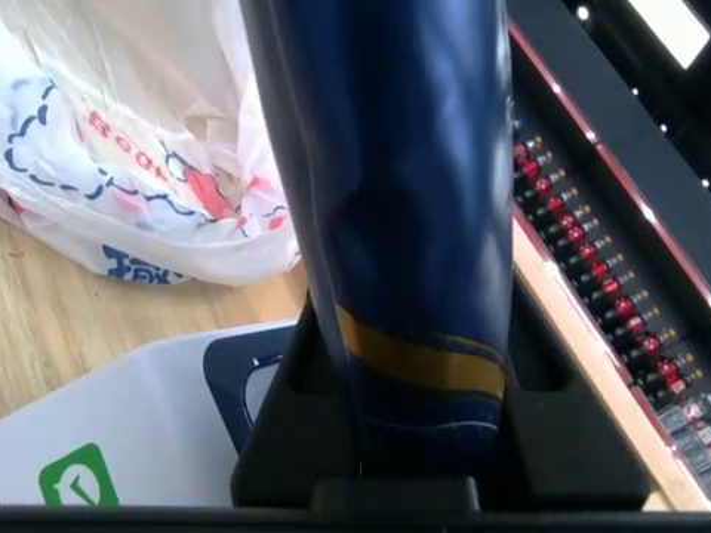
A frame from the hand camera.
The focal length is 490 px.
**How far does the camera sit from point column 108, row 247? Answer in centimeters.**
I'd say 19.1 centimeters.

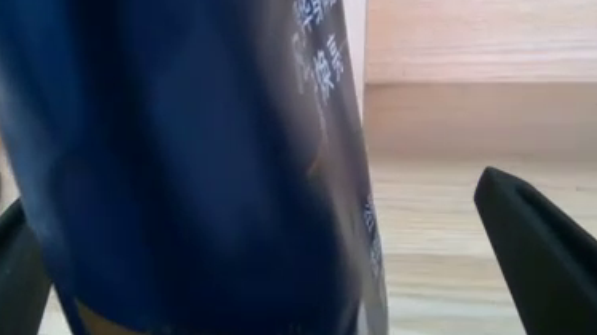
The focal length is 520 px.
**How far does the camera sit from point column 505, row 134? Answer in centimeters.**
I'd say 33.8 centimeters.

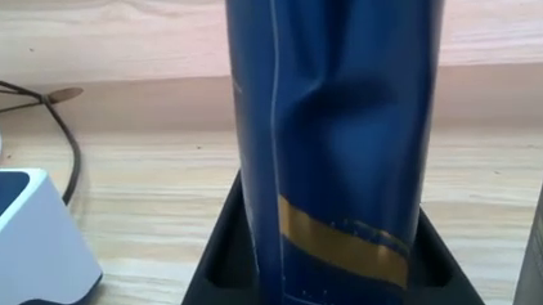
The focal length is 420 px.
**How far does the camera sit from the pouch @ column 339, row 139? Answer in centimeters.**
I'd say 5.4 centimeters.

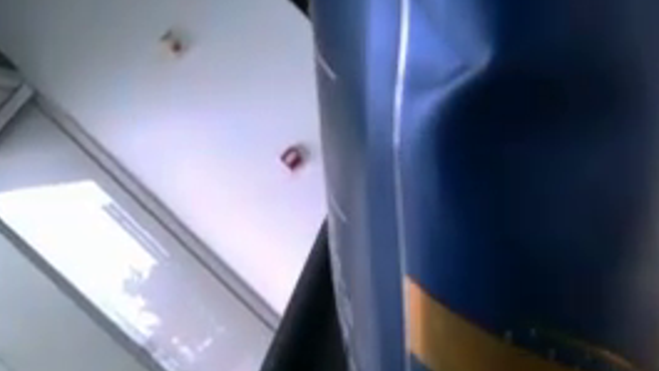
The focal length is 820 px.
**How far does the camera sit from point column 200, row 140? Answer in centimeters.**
I'd say 370.5 centimeters.

